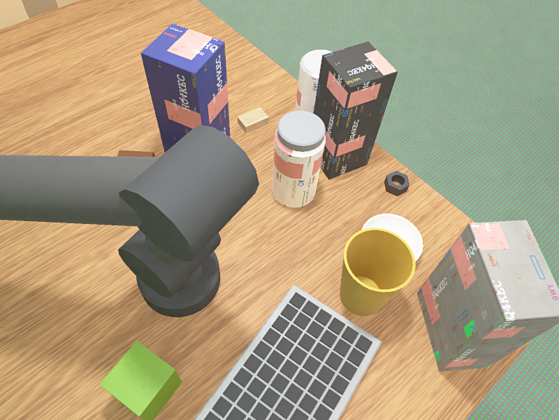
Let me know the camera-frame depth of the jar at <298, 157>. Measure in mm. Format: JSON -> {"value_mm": 568}
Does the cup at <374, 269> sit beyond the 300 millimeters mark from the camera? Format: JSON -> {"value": true}
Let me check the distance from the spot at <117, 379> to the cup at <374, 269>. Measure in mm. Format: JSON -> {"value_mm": 330}
